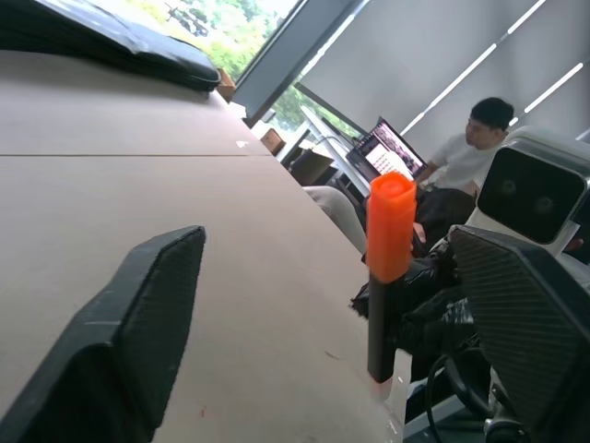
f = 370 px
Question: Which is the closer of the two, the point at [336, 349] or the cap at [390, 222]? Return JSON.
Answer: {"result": "cap at [390, 222]"}

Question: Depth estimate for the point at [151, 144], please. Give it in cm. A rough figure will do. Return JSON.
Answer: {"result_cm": 38}

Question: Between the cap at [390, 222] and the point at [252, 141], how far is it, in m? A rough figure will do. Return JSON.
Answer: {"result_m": 0.56}

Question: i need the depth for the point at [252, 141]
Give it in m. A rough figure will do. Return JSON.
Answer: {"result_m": 0.63}

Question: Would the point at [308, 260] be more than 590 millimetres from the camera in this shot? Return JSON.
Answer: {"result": false}

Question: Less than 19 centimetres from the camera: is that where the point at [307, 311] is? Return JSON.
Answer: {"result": false}

